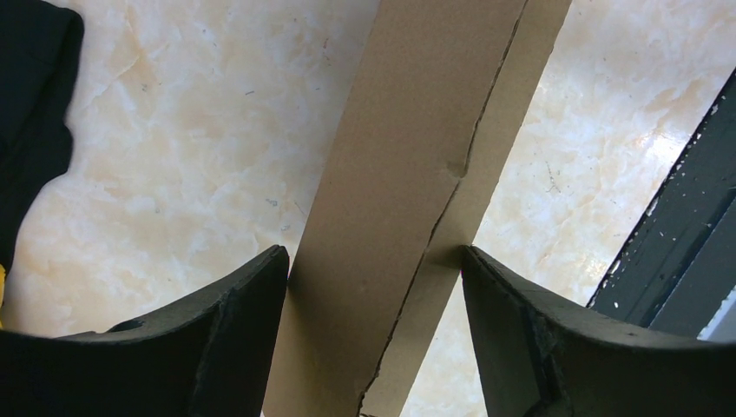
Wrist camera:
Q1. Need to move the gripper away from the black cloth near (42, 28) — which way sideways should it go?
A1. right

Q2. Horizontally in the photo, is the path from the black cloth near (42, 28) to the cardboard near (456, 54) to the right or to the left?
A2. right

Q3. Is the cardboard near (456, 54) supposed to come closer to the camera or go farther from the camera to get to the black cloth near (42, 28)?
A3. farther

